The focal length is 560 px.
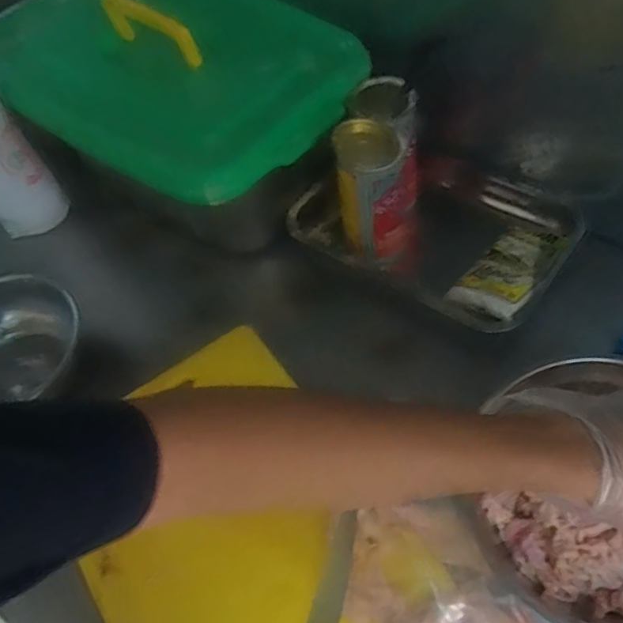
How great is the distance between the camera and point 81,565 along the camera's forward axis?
1.572 feet

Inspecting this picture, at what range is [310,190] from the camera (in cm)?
68.7

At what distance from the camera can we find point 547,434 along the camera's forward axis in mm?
315

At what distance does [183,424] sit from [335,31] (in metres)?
0.536

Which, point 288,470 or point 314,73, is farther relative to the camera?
point 314,73

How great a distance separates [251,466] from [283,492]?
2.3 cm

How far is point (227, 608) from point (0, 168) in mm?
540

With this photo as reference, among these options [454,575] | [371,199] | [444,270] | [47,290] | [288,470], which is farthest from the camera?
[444,270]

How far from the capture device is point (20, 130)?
0.677 m

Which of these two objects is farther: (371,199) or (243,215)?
(243,215)

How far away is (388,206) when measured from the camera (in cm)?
57.4

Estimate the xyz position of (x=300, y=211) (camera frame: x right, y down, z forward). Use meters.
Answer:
(-0.011, -0.117, 0.678)

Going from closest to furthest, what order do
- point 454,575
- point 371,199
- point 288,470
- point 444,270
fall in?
point 288,470 < point 454,575 < point 371,199 < point 444,270

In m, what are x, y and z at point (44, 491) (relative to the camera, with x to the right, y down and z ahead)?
(-0.110, 0.076, 0.240)

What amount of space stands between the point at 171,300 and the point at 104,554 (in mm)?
309

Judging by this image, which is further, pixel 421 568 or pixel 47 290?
pixel 47 290

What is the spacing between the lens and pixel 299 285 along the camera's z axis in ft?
2.140

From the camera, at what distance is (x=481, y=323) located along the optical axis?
0.552 metres

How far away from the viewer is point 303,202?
0.681 metres

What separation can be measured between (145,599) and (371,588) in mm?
193

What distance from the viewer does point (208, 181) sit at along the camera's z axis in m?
0.539

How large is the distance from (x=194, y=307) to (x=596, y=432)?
49.3 cm

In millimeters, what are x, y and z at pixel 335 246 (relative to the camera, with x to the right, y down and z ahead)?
(30, -74, 658)
